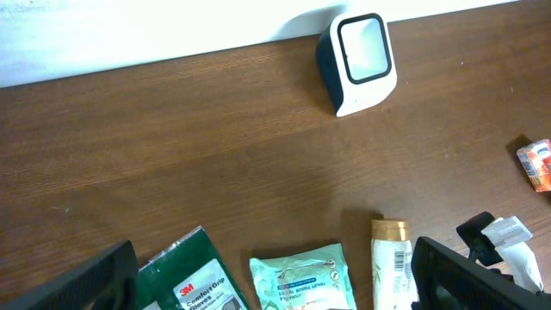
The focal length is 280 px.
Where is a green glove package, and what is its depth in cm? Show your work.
Location: (301, 281)
Endpoints: (257, 292), (348, 276)
Size in pixels = sqrt((348 - 257)^2 + (292 - 276)^2) = 92 px
Actual size: about 12.2 cm
Depth = focal length * actual size / size in pixels = 280 * 12.2 / 92 = 37.1 cm
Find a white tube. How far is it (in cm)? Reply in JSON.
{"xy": [394, 288], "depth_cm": 35.5}
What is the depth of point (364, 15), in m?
0.365
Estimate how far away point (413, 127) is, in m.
0.454
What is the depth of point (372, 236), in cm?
38.0
